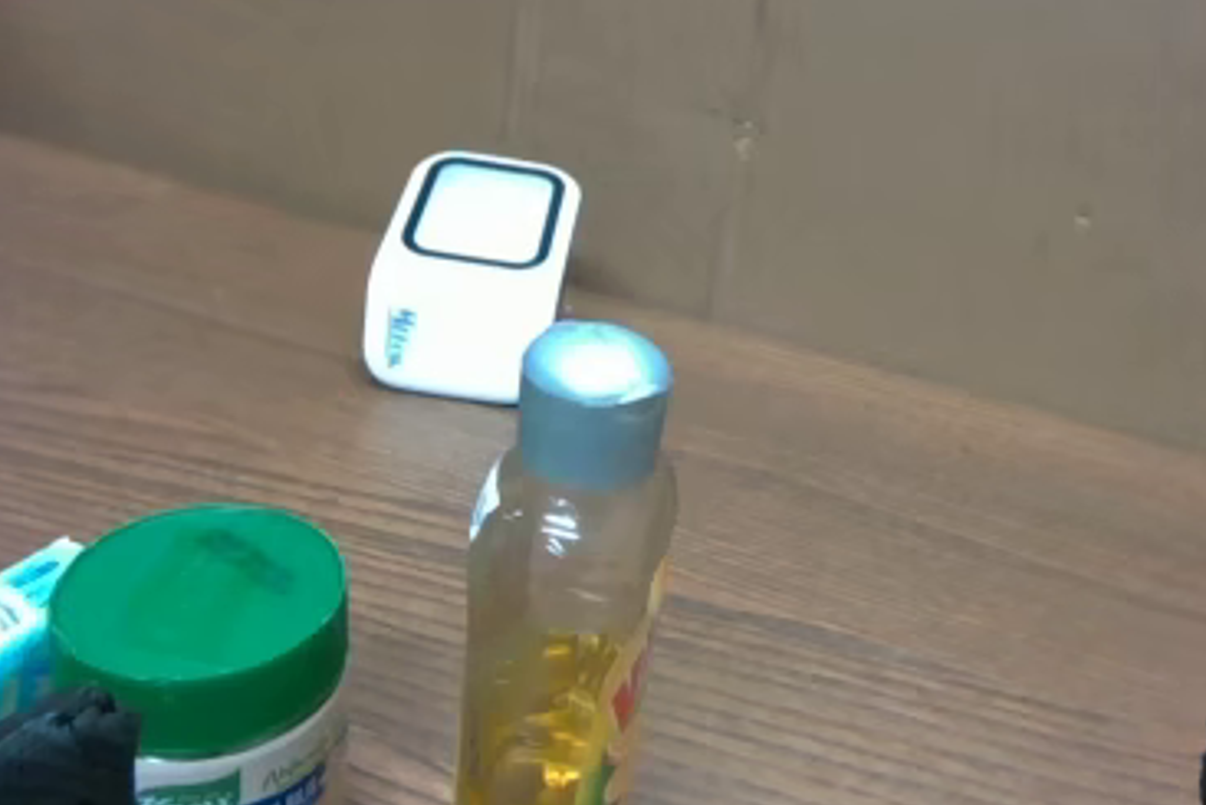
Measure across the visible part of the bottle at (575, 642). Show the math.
Real span ≈ 3.9 cm
Opposite edges: (467, 626), (646, 654)
Apparent span = sqrt((646 - 467)^2 + (654 - 626)^2) = 181 px
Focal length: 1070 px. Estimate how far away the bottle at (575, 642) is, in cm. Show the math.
Depth = focal length * real span / apparent span = 1070 * 3.9 / 181 = 23.1 cm
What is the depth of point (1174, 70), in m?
0.538
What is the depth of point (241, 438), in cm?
46.0
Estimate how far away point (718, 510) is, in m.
0.468
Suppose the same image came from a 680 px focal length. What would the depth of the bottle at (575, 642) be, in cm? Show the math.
Depth = focal length * real span / apparent span = 680 * 3.9 / 181 = 14.7 cm
